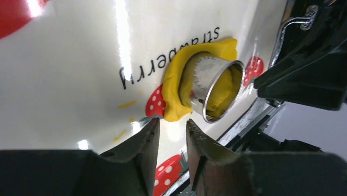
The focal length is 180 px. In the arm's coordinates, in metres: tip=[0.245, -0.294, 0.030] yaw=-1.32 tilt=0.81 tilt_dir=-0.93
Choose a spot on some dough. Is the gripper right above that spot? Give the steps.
Dough: pixel (172, 90)
Spot straight below the gripper: (159, 113)
Offset right in the image: about 0.008 m
Offset up in the image: about 0.025 m
Image right, in the arm's axes = (cos(yaw), sin(yaw)) = (cos(-1.32), sin(-1.32)) = (0.248, -0.969)
Image up, in the arm's axes = (-sin(yaw), cos(yaw)) = (0.969, 0.248)
Move = offset right * image right + offset up * image up = 0.008 * (0.248, -0.969) + 0.025 * (0.969, 0.248) = (0.026, -0.002) m
Target = tip + move = (0.245, -0.294) + (0.026, -0.002) = (0.271, -0.296) m
Length of the move = sqrt(0.026^2 + (-0.002)^2) = 0.026 m
Lined up (within 0.02 m)? 0.026 >= 0.02, so no
